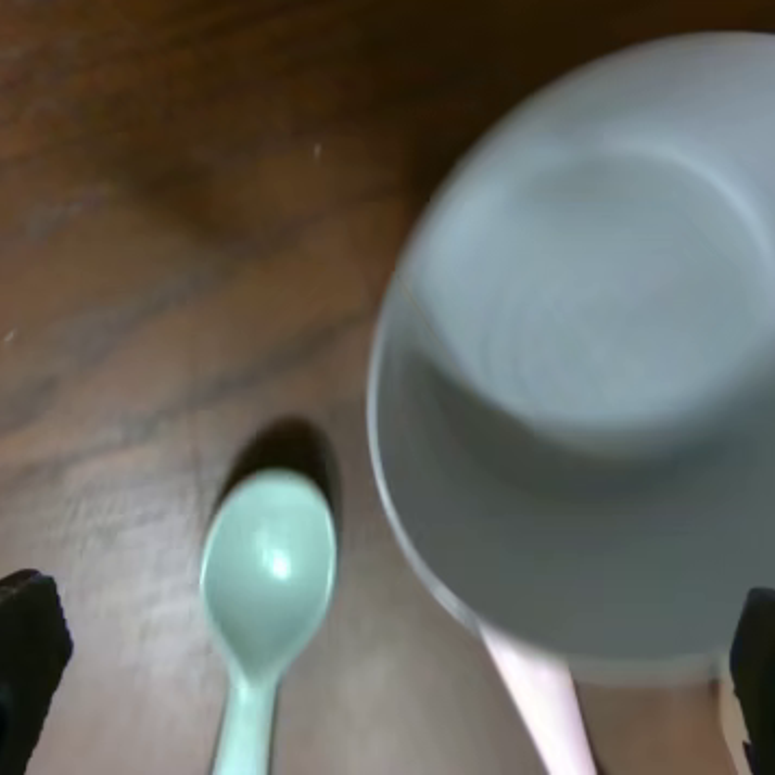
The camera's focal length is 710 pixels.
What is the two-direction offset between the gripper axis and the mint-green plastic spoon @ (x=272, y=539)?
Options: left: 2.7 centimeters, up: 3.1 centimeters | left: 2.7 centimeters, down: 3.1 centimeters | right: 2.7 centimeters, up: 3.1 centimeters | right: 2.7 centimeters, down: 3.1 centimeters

left: 2.7 centimeters, down: 3.1 centimeters

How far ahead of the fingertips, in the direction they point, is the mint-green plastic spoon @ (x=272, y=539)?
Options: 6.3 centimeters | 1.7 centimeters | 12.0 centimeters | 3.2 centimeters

6.3 centimeters

